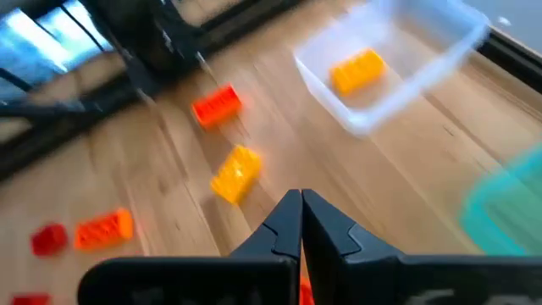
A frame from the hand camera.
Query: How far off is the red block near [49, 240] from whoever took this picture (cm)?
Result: 35.2
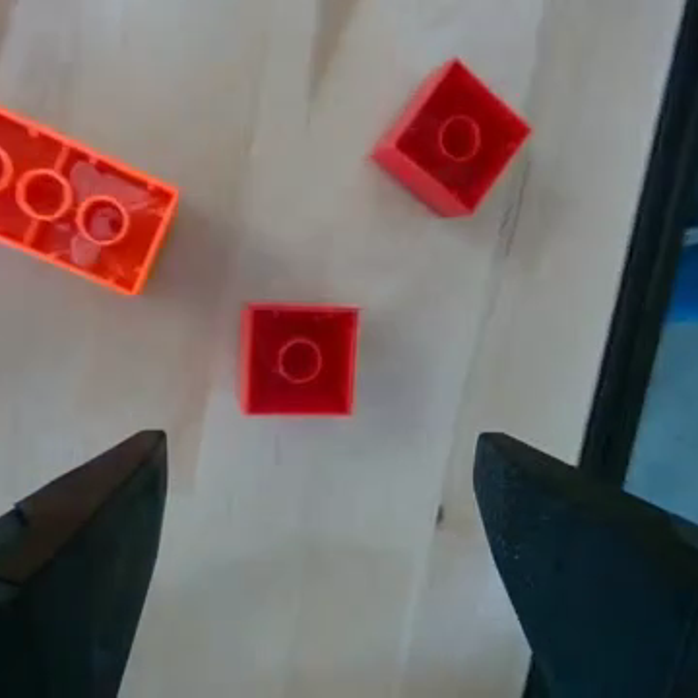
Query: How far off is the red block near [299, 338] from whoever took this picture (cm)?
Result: 18.2
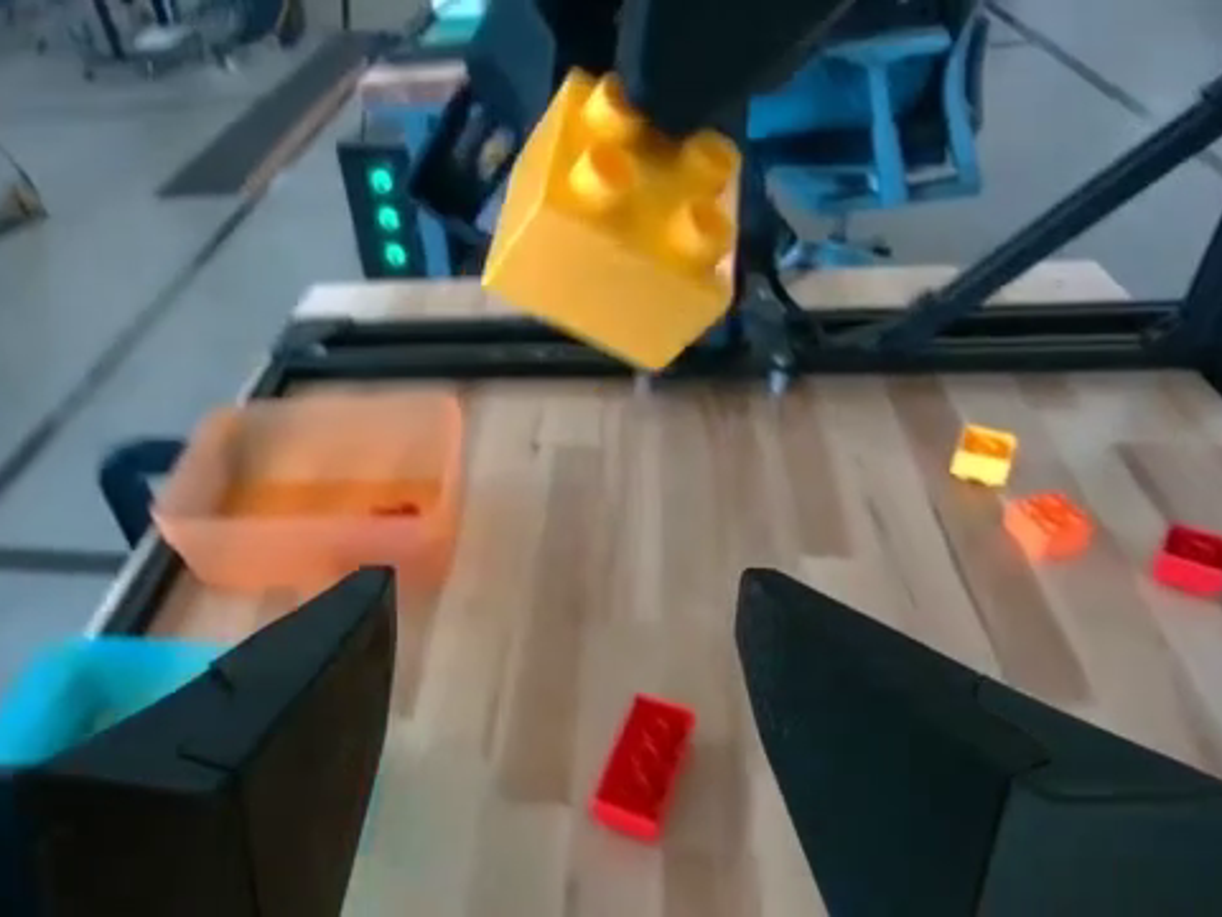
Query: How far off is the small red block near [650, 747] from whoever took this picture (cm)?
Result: 40.5
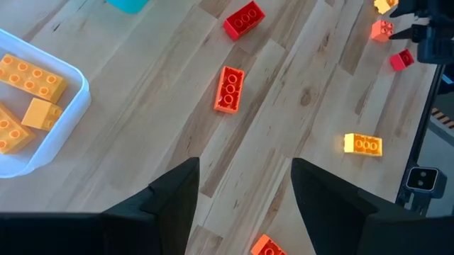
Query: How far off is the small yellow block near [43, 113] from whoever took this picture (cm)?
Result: 25.8
